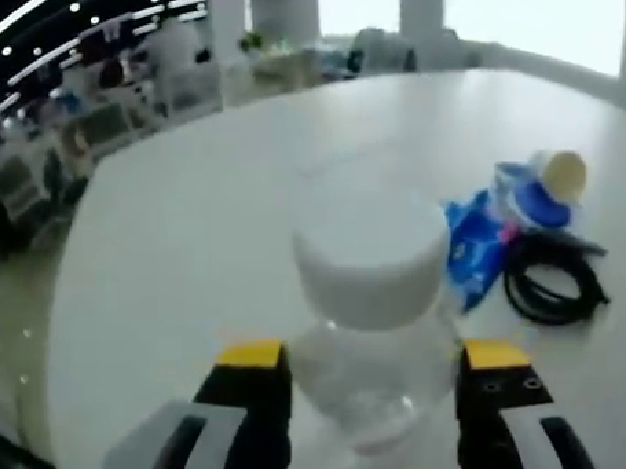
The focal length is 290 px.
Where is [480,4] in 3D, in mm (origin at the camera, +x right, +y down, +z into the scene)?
(1400, -2098, 1698)

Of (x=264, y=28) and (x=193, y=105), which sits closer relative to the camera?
(x=193, y=105)

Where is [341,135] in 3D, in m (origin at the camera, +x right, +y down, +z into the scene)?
(0.054, -0.198, 0.560)

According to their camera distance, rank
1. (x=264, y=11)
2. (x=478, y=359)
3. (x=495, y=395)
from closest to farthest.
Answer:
(x=495, y=395), (x=478, y=359), (x=264, y=11)

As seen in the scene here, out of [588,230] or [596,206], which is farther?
[596,206]

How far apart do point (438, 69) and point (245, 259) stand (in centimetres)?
153.2

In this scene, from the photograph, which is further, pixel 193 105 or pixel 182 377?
pixel 193 105

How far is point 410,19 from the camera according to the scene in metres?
2.379

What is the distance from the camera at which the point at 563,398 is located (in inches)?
5.26

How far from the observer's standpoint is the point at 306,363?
10.0cm

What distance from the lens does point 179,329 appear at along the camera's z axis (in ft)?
0.821

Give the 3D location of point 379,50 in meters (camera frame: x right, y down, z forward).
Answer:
(0.472, -1.482, 1.973)

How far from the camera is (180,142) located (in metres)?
0.676

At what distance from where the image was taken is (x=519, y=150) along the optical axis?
44.7 cm

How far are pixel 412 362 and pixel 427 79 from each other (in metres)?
1.216

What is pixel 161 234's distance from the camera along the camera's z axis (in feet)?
1.225

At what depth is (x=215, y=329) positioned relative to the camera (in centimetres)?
24.8

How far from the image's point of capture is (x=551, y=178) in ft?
0.882

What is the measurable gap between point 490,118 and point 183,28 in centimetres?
236.4

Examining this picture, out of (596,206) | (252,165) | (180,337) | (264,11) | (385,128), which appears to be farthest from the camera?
(264,11)

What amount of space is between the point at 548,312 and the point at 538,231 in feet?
0.276

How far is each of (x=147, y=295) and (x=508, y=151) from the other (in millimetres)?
618

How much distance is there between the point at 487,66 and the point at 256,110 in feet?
7.825
